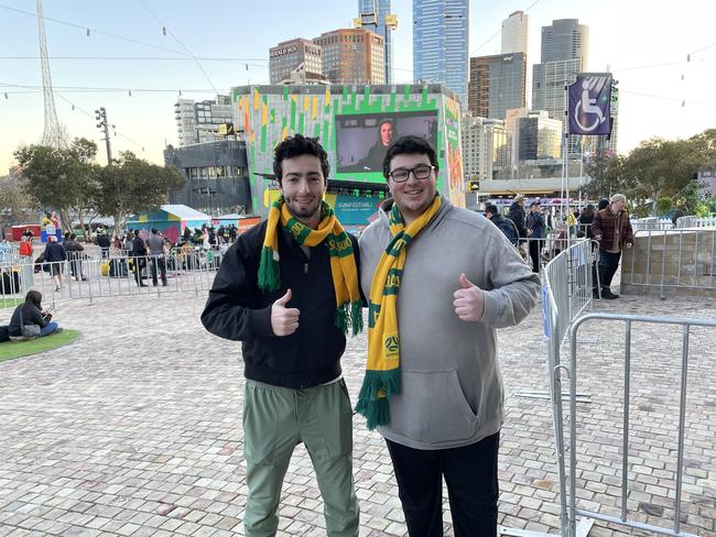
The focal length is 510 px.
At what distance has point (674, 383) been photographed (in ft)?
17.0

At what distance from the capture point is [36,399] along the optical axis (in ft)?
18.1

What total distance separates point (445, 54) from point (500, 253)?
7186cm

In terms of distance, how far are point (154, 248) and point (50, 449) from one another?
39.3ft

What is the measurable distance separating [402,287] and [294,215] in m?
0.59

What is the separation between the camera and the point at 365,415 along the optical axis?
2215 millimetres

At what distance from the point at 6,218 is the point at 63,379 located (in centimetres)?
5538

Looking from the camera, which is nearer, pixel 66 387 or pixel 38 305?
pixel 66 387

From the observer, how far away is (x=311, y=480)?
356 cm

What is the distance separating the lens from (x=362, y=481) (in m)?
3.50

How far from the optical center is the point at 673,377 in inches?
211

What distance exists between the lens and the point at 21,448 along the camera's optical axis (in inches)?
168

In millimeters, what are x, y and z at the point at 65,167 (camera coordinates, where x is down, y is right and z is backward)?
(-6105, -17715, -31188)

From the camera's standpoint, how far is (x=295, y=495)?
3.37m

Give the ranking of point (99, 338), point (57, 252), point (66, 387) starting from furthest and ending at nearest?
point (57, 252), point (99, 338), point (66, 387)

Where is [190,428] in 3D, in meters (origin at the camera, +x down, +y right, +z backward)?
(1.42, -1.48, -4.55)

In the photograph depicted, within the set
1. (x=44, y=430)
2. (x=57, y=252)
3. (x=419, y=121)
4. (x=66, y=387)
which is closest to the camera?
(x=44, y=430)

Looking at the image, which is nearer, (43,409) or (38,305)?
(43,409)

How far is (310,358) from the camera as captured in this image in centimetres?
227

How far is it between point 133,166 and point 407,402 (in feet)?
129

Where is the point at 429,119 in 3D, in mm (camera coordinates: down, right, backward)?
(-13697, 6520, -47250)

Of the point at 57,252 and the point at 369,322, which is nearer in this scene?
the point at 369,322

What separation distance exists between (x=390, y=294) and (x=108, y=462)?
3.09 metres
